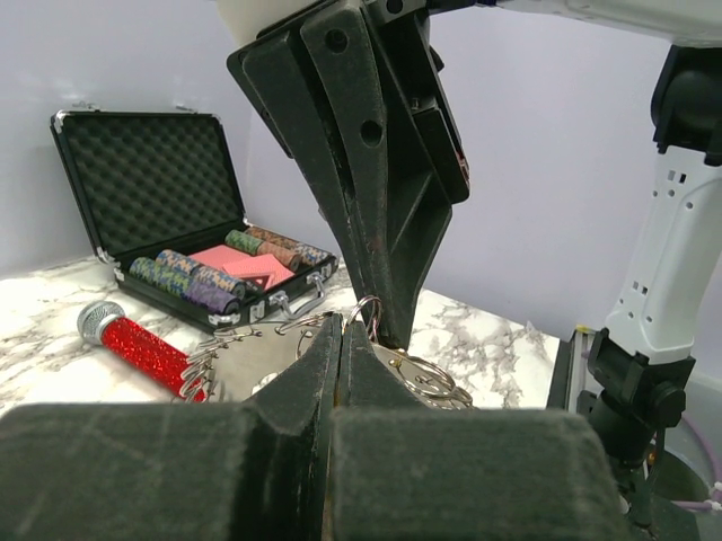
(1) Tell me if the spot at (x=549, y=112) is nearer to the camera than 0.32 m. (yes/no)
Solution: no
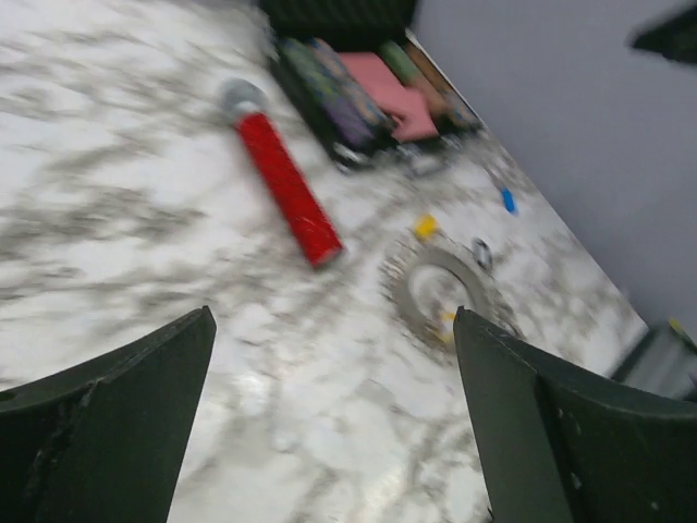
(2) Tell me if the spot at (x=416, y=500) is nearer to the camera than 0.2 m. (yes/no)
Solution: no
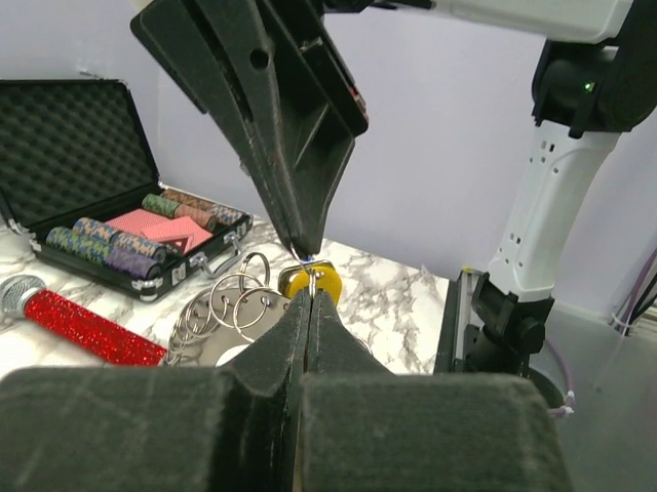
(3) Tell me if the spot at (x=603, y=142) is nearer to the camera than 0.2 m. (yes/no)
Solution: no
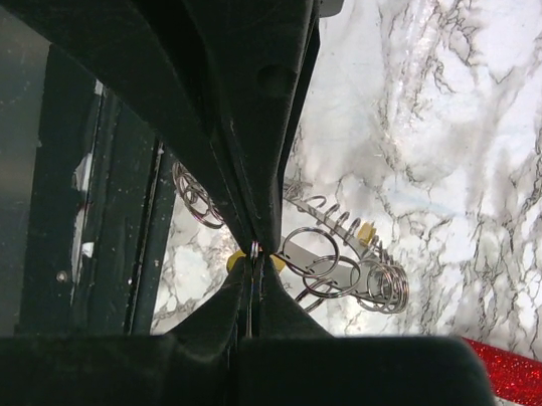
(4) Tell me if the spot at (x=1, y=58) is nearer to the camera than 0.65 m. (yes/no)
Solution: yes
